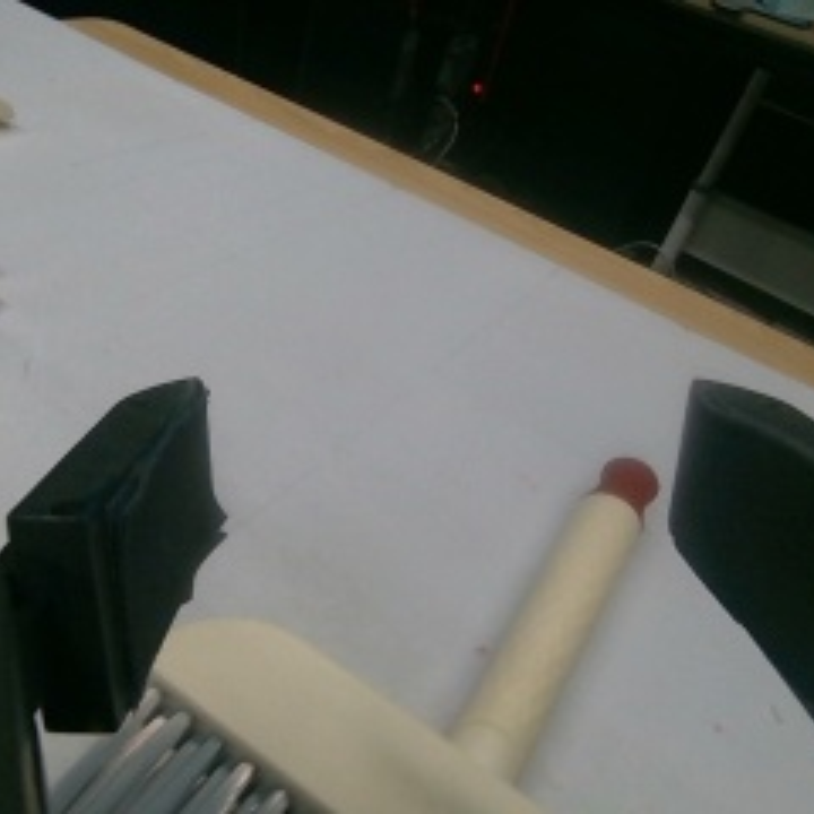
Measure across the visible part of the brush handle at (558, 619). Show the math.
Actual span ≈ 2.2 cm
Edge pixels: (526, 603), (589, 634)
Span in the image = √((589 − 526)² + (634 − 603)²) = 70 px
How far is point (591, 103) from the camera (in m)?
1.71
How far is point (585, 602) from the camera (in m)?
0.24
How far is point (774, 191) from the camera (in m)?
1.46
